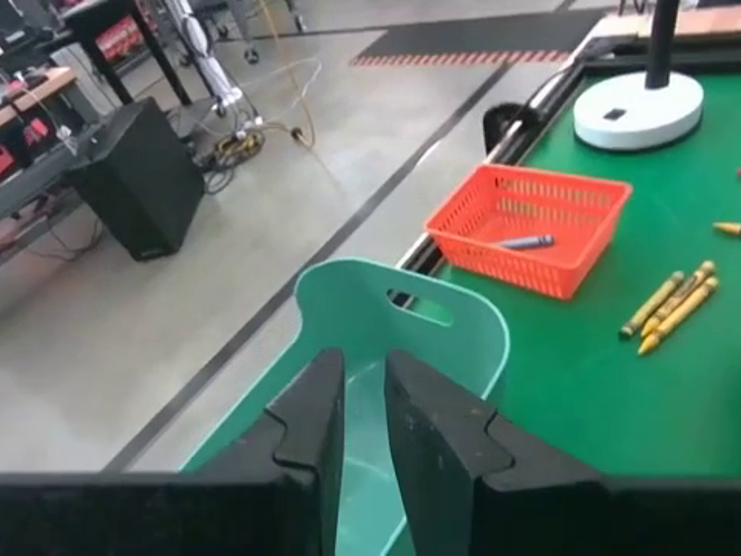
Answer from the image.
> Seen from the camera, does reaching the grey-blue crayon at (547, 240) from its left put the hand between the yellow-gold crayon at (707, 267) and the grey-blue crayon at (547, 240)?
no
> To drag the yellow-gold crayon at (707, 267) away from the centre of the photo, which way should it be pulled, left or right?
right
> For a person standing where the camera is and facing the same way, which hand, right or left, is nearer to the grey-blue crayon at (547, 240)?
right
